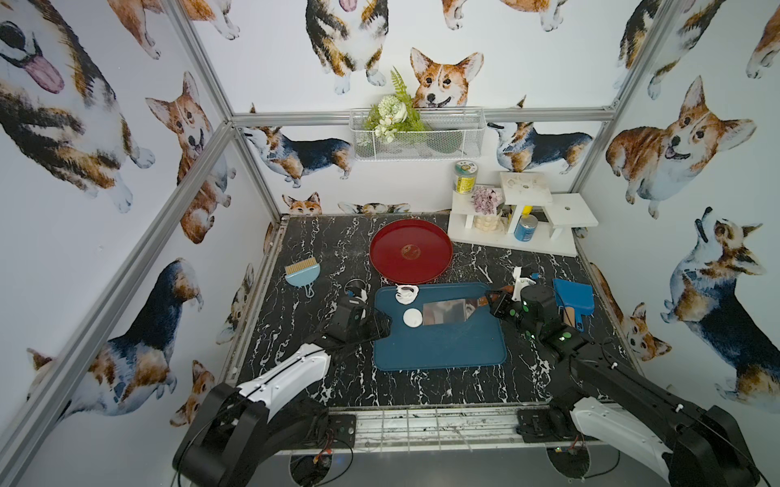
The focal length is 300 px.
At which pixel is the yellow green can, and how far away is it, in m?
(465, 172), 1.025 m
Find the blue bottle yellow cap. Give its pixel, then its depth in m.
(525, 227), 1.080 m
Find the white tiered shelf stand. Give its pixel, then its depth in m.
(523, 213), 1.089 m
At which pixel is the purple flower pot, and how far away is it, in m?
(488, 202), 0.967 m
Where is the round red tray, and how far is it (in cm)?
(410, 251), 111.9 cm
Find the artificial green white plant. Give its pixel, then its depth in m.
(392, 113), 0.807 m
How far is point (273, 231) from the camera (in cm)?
125.5
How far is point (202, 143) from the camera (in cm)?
82.7
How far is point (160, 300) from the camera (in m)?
0.669
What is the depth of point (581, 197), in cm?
107.5
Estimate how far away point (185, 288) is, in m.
0.747
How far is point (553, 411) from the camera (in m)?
0.676
